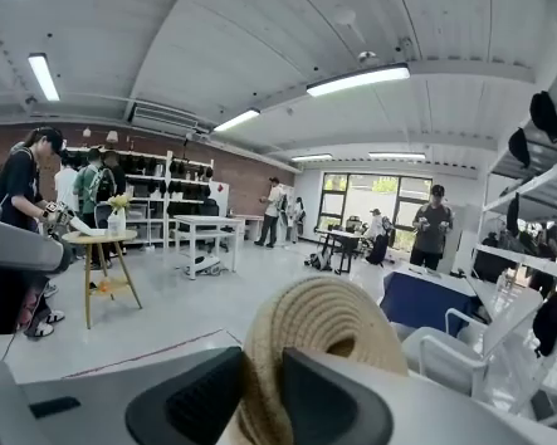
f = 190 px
A string stretched from the surface at (242, 83) to the surface at (111, 126) would measure 2.94 m.
The surface at (162, 288) and the surface at (421, 333) sit about 2.46 m from each other.
Between the surface at (170, 172) and the surface at (141, 283), the distance is 2.60 m.
In this image, the depth of the surface at (111, 126) is roughly 3.05 m.
The camera's distance to the surface at (162, 288) comes out to 1.88 m.
The camera depth at the surface at (242, 83) is 2.68 m.
Looking through the camera, the surface at (170, 172) is about 3.67 m away.
